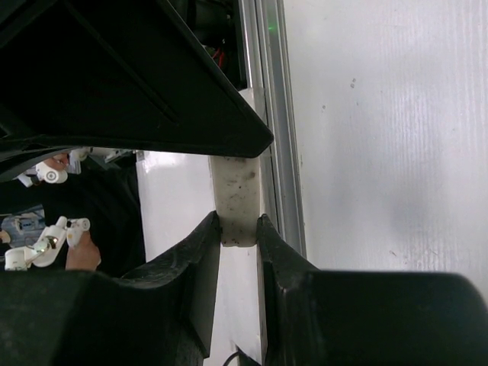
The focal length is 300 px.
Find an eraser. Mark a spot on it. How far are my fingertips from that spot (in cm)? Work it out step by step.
Where the fingertips would meet: pixel (238, 219), depth ≈ 14.9 cm
Eraser: pixel (236, 202), depth ≈ 13.8 cm
Forward = object depth − fingertip depth = 13.8 − 14.9 = -1.1 cm
Right of the fingertips ≈ -0.1 cm
Down from the fingertips ≈ -0.9 cm
Total distance = √(forward² + right² + down²) = √((-1.1)² + (-0.1)² + (-0.9)²) = 1.4 cm
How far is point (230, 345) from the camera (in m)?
0.519
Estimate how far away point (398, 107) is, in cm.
25.4
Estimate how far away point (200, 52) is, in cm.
10.5
